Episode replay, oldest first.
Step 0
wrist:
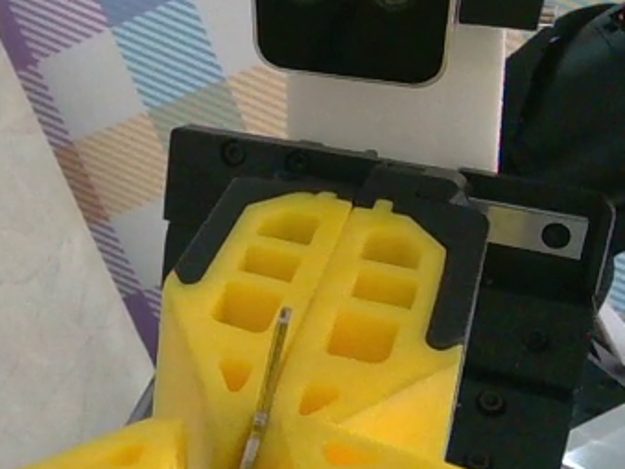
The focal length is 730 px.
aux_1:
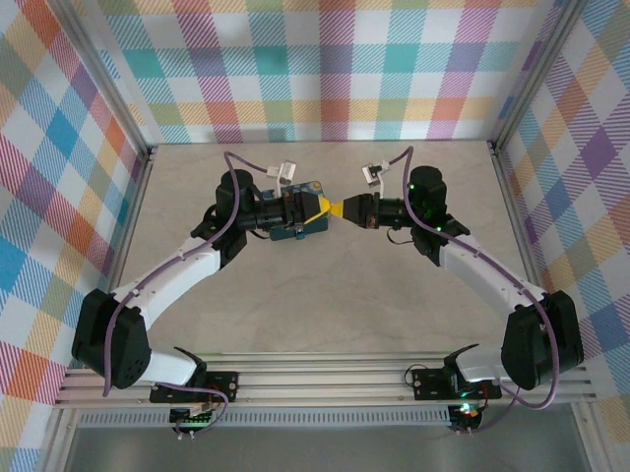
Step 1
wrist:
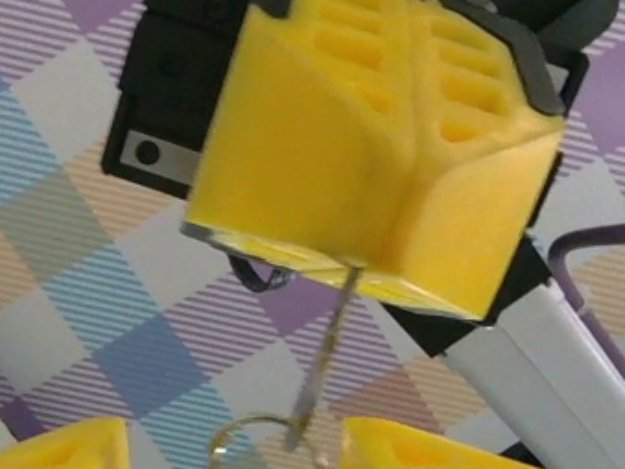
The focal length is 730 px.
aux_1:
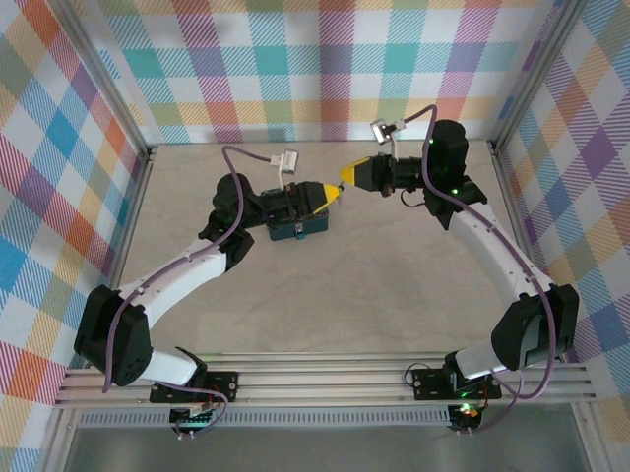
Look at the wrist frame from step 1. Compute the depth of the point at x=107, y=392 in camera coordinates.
74.4 centimeters

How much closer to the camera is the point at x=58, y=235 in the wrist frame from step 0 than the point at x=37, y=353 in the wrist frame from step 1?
10.7 centimeters

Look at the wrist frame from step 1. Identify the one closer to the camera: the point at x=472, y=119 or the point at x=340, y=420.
The point at x=472, y=119

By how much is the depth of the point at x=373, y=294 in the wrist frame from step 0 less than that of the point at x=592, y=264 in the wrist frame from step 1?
62.6 centimeters

